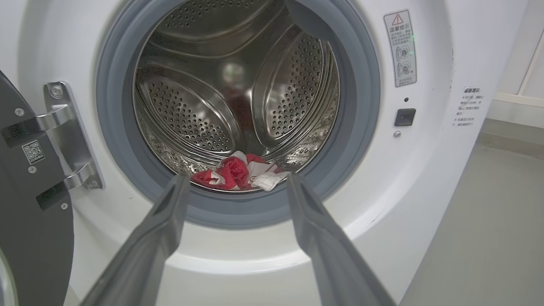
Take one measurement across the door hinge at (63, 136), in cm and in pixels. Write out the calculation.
Actual size: about 12.5 cm
Edges: (45, 84), (81, 185)
Size in the image = sqrt((81 - 45)^2 + (185 - 84)^2) = 107 px
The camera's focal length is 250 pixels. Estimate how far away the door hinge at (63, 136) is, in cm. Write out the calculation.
Depth = focal length * actual size / size in the image = 250 * 12.5 / 107 = 29.2 cm
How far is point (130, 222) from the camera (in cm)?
37.9
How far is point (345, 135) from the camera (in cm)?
33.9
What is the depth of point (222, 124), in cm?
72.2
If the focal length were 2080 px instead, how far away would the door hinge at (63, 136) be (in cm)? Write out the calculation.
Depth = focal length * actual size / size in the image = 2080 * 12.5 / 107 = 243.0 cm
